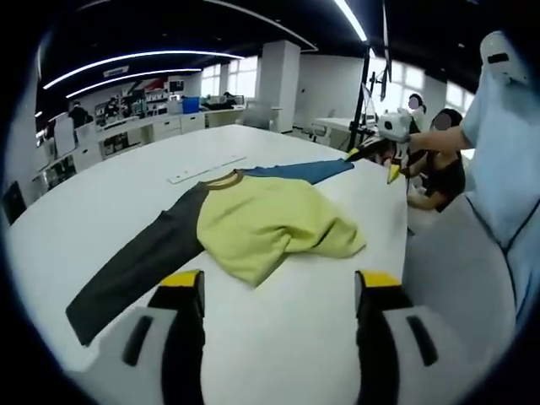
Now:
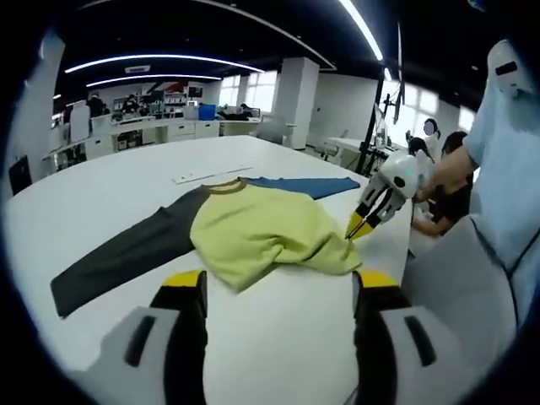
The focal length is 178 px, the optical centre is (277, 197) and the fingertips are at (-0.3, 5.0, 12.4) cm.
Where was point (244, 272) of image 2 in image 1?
[257, 267]
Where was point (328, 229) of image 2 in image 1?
[332, 215]
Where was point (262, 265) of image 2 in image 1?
[274, 257]
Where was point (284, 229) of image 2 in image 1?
[289, 219]
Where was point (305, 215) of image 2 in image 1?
[307, 202]
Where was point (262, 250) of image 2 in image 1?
[272, 242]
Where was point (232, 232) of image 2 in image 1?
[238, 228]
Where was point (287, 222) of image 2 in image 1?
[290, 211]
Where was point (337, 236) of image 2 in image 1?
[342, 220]
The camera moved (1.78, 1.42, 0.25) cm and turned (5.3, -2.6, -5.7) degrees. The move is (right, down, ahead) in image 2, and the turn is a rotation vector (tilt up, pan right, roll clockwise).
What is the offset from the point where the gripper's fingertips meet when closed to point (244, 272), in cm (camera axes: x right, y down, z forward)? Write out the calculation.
Same point in image 1: (257, 267)
Lens distortion: too large to triangulate
Depth: about 22.7 cm
Right of the camera: about -4.6 cm
Down from the camera: about 10.4 cm
From the fingertips = (right, down, depth) - fingertips = (-4.6, 10.4, 22.7) - (-0.3, 5.0, 12.4) = (-4.3, 5.4, 10.3) cm
Between the fingers? no
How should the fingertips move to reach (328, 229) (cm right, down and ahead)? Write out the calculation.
Same point in image 1: (332, 215)
Lens distortion: small
With the camera's turn undone = (332, 215) rotated by (-5.3, 2.6, 5.7) degrees = (339, 238)
Parallax in x = 339 - 328 = 11 px
Pixels from centre = 339 - 277 = 62 px
Depth = (focal length * move right - pixels from centre * move ahead) / parallax = (178 * 1.78 - 62 * 0.25) / 11 = (316.84 - 15.5) / 11 = 301.34 / 11 = 27.4 cm
Right of the camera: about 8.2 cm
Down from the camera: about 5.2 cm
From the fingertips = (right, down, depth) - fingertips = (8.2, 5.2, 27.4) - (-0.3, 5.0, 12.4) = (8.5, 0.2, 15.0) cm
Between the fingers? no
